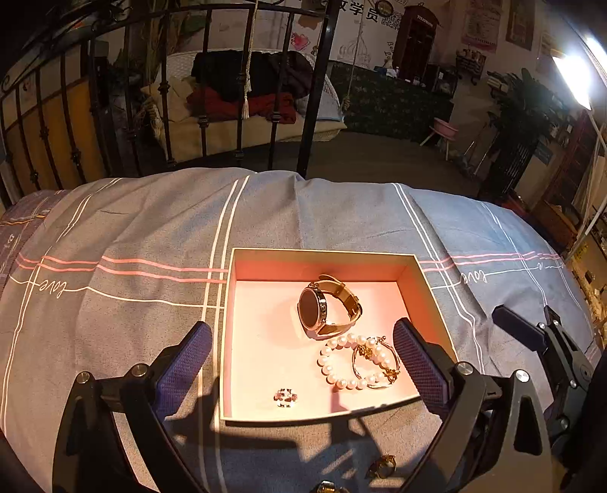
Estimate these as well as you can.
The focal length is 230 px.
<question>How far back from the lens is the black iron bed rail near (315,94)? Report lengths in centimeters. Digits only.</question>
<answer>60.5</answer>
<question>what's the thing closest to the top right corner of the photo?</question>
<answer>a bright white lamp</answer>
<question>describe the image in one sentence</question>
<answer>A gripper is over a bed with a grey-blue cover, where an open box with a pink interior holds a watch and some jewelry, with a cluttered room behind a black metal bed frame.</answer>
